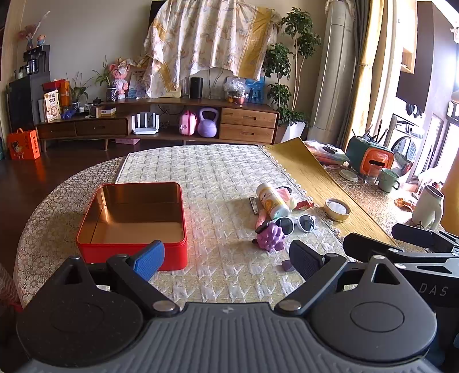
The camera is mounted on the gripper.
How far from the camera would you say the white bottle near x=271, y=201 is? about 18.4 in
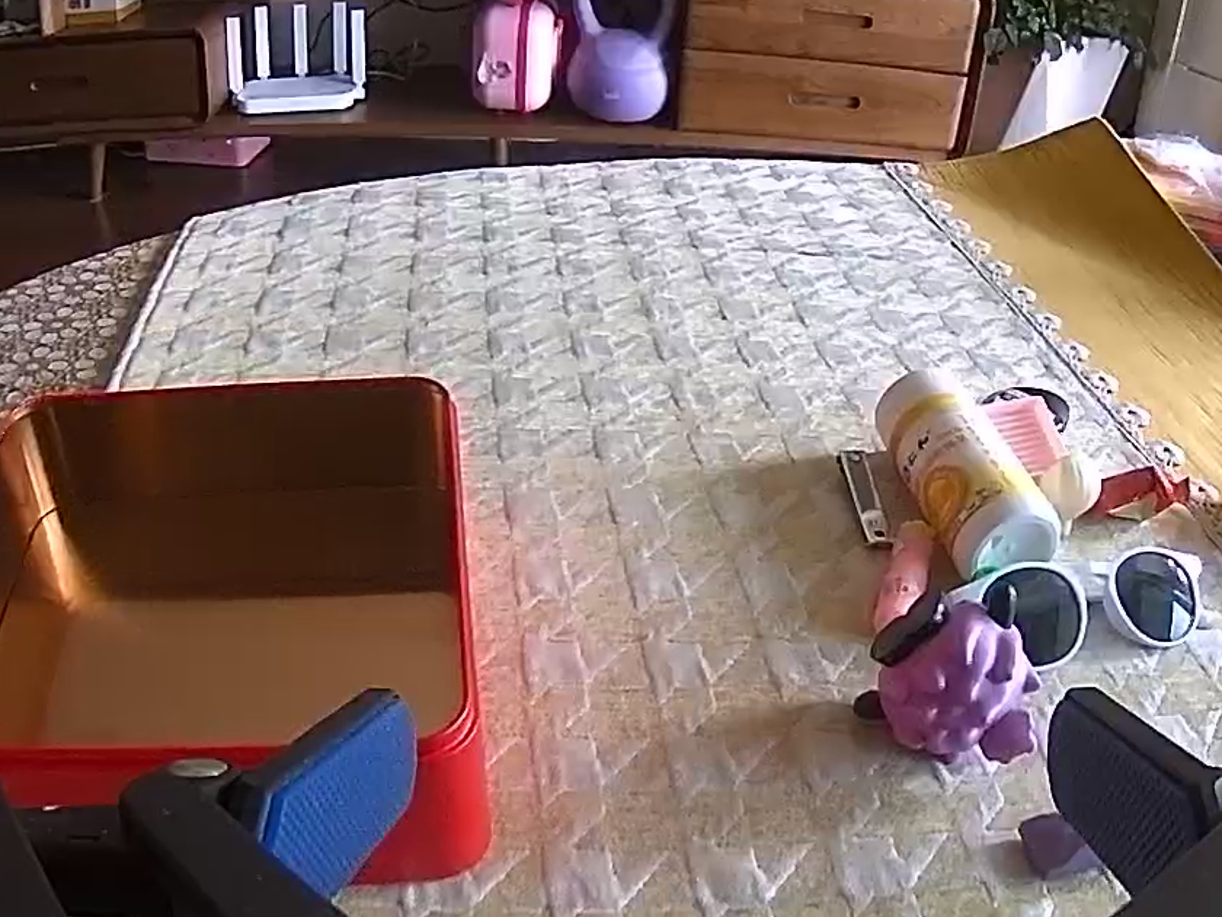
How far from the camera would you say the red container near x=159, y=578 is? about 15.0 in
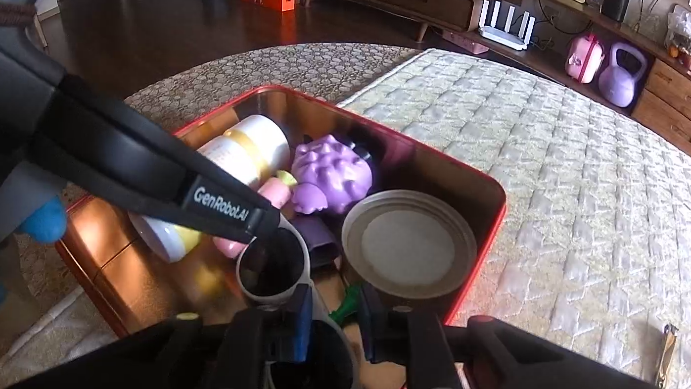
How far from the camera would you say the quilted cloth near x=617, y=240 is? about 9.6 in
